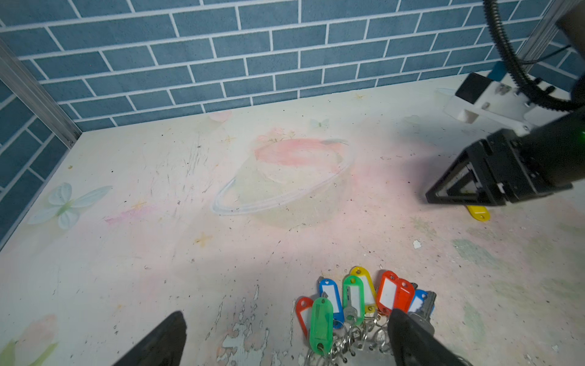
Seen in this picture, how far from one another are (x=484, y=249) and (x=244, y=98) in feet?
1.761

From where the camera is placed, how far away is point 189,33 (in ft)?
1.357

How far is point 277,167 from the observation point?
0.369 metres

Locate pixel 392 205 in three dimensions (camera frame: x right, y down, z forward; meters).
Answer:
(0.162, 0.008, 0.307)

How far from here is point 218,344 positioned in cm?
21.4

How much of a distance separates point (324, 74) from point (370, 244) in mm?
426

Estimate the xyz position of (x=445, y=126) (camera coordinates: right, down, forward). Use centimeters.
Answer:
(33.0, -14.1, 42.0)

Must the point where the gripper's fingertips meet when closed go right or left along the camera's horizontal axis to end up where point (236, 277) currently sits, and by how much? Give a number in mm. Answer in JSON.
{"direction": "left", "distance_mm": 58}

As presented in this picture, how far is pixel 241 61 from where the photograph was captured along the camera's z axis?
0.465 meters

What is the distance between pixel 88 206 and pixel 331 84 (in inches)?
22.39

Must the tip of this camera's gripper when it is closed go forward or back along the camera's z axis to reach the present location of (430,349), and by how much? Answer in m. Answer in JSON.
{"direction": "back", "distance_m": 0.025}

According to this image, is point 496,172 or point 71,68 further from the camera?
point 71,68

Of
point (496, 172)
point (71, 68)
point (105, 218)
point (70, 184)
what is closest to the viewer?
point (496, 172)

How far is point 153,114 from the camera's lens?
51.0 cm

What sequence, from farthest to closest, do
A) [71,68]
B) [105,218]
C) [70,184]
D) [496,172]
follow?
[71,68], [70,184], [105,218], [496,172]

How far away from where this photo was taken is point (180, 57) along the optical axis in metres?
0.439

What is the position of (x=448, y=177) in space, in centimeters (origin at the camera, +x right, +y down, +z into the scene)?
(19.3, -2.5, 24.0)

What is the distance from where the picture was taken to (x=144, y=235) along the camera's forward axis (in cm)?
29.9

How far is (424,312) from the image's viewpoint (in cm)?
22.1

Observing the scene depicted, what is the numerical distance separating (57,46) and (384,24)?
0.666 metres

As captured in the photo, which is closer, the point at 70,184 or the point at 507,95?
the point at 507,95

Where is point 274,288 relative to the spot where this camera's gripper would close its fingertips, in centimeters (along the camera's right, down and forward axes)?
(-1.1, 4.8, 15.1)

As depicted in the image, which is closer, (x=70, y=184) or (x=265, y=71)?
(x=70, y=184)

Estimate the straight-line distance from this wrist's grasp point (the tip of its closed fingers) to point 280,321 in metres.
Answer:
0.150

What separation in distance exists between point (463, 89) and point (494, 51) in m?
0.559

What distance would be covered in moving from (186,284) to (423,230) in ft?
1.039

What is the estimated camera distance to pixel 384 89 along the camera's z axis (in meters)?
0.527
